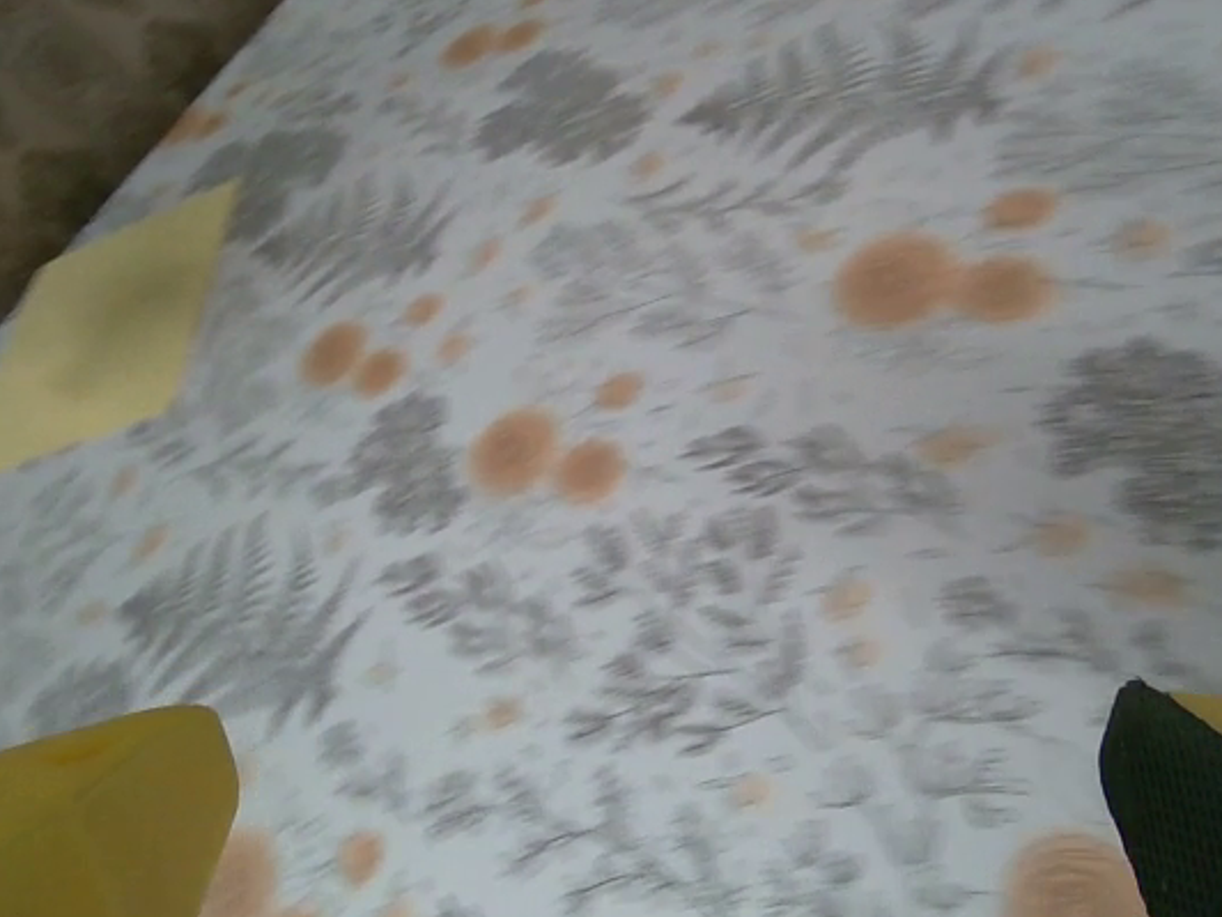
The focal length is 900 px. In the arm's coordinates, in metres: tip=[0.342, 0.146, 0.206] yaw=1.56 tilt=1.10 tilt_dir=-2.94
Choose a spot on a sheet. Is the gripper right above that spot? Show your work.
Sheet: at (793, 336)
Going straight down, the gripper lands at: (949, 915)
Offset right in the picture ≈ -0.022 m
Offset up in the picture ≈ 0.203 m
Picture right, in the arm's axes = (cos(yaw), sin(yaw)) = (cos(1.56), sin(1.56)) = (0.011, 1.000)
Picture up, in the arm's axes = (-sin(yaw), cos(yaw)) = (-1.000, 0.011)
Move = offset right * picture right + offset up * picture up = -0.022 * (0.011, 1.000) + 0.203 * (-1.000, 0.011) = (-0.203, -0.020) m
Goal = tip + move = (0.342, 0.146) + (-0.203, -0.020) = (0.139, 0.126) m
Distance to move = sqrt((-0.203)^2 + (-0.020)^2) = 0.204 m
Lined up (within 0.02 m)? 0.204 >= 0.02, so no
